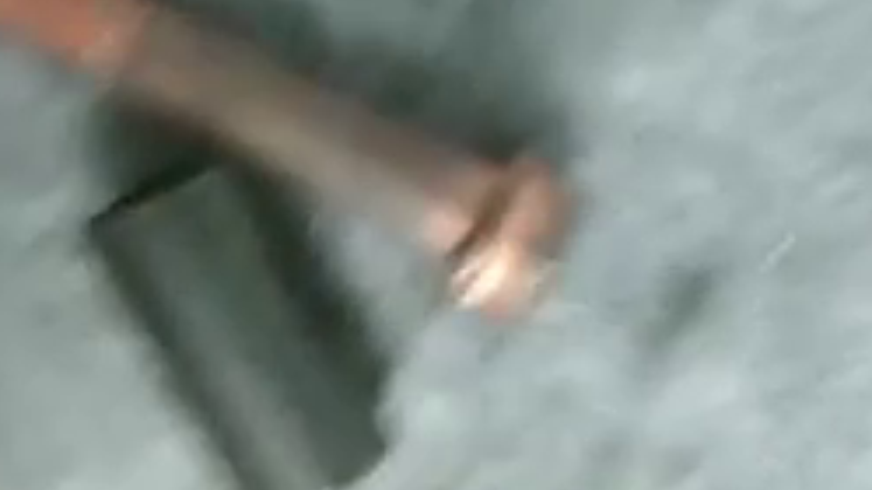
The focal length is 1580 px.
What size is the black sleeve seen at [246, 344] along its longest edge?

About 3.5 centimetres.

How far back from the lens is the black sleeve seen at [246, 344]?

That's 15.1 centimetres.

